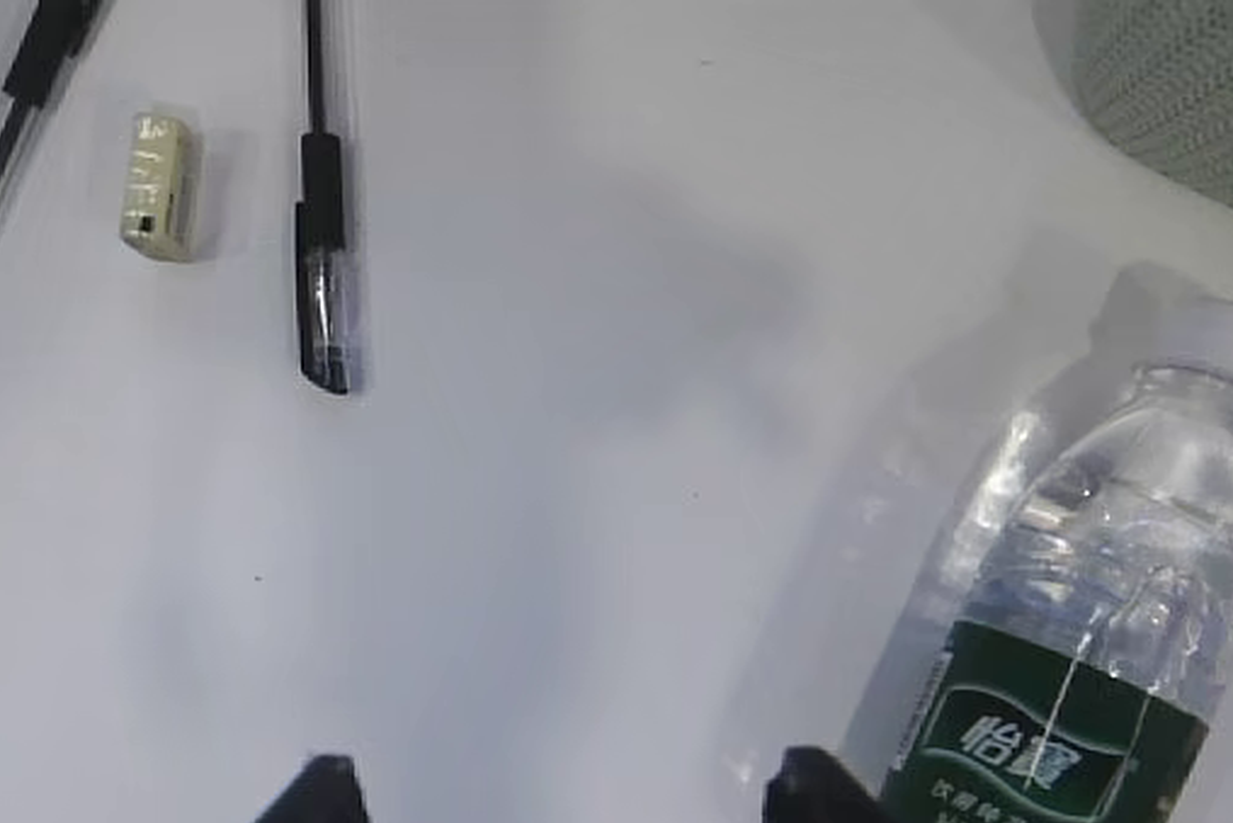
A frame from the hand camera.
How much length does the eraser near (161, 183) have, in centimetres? 3.6 cm, roughly.
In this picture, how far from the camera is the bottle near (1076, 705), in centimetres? Its depth is about 26.2 cm.
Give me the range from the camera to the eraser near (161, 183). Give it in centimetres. 29.8 cm, roughly.
